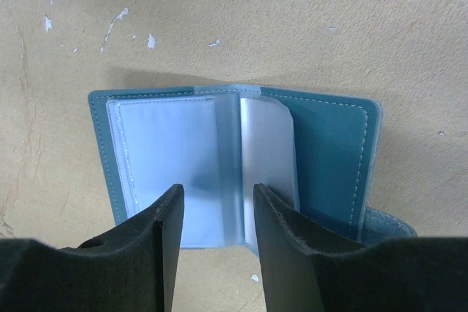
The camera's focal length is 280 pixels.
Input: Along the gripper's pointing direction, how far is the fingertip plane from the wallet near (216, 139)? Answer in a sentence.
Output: The along-axis distance from the fingertips to the wallet near (216, 139) works out to 0.8 inches.
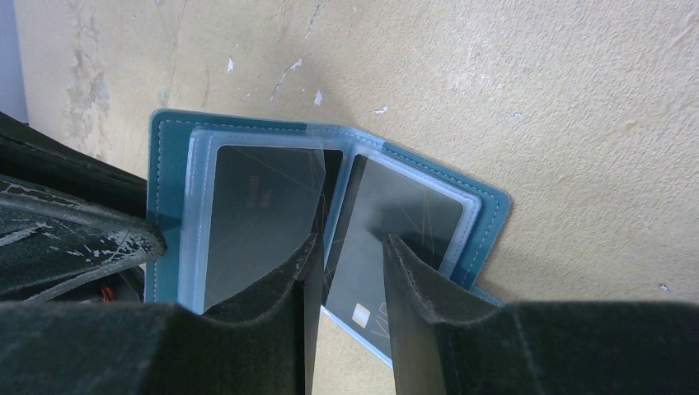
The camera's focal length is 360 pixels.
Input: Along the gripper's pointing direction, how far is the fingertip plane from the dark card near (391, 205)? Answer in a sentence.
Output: The along-axis distance from the fingertips to the dark card near (391, 205) works out to 0.5 inches.
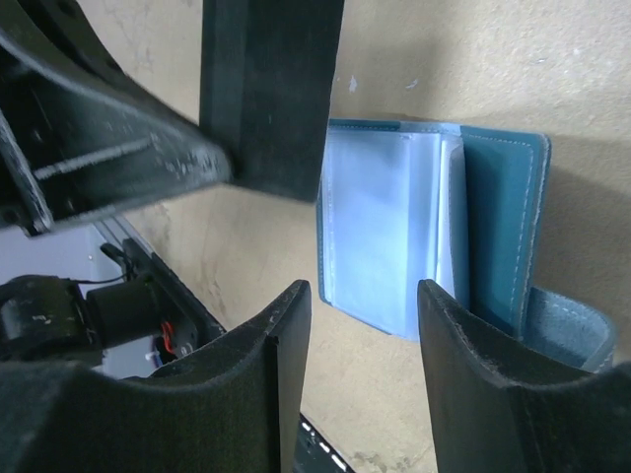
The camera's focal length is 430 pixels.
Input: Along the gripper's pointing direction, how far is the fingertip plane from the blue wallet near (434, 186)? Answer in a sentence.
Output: The along-axis distance from the fingertips to the blue wallet near (434, 186) works out to 0.8 inches.
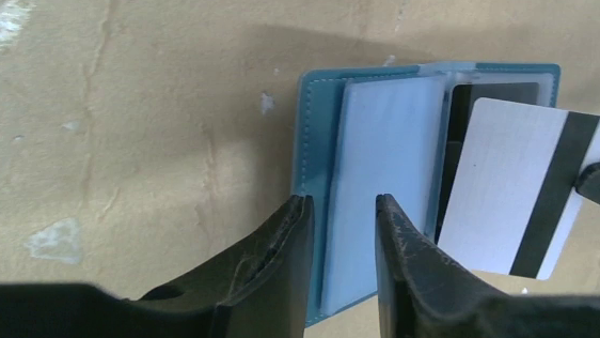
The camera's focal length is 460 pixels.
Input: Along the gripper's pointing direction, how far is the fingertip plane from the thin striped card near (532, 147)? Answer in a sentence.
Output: The along-axis distance from the fingertips to the thin striped card near (532, 147) works out to 1.5 inches.
